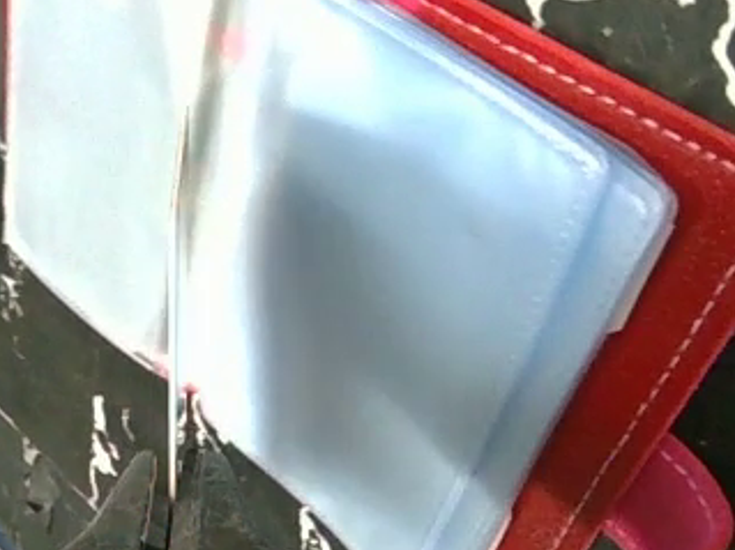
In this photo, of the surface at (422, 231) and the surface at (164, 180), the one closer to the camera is the surface at (422, 231).
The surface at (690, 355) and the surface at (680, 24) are 4 centimetres apart.
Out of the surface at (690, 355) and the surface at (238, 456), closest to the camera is the surface at (690, 355).
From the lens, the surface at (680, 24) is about 13 centimetres away.
